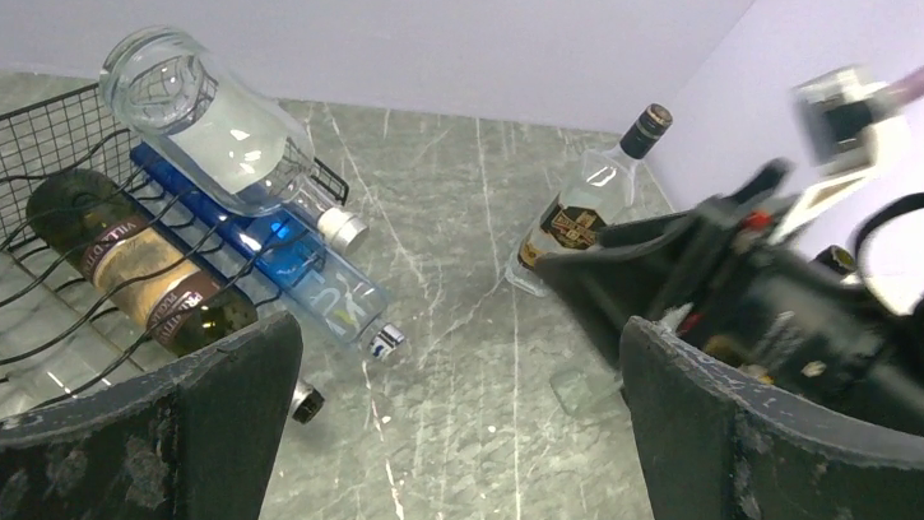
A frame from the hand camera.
> Suppose the dark wine bottle located at (83, 214) was accidentally set down in the blue bottle located at (319, 279)'s spot. To return it, should it go left or right in this view?
left
> If the arm slides the dark wine bottle located at (83, 214) to the right in the image, does that move it away from or toward the blue bottle located at (319, 279)?
toward
